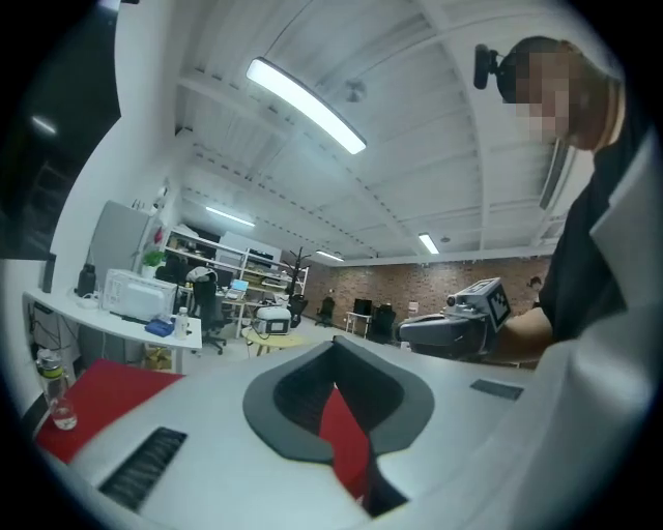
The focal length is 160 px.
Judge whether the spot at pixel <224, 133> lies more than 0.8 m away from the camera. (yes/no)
yes
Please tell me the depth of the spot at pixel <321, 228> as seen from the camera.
~3.84 m
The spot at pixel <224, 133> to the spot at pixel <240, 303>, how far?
~2.84 m
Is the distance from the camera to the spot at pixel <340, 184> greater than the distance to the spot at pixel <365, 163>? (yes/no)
yes
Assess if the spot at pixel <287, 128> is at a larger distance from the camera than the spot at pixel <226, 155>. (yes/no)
no
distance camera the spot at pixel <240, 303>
~2.72 m
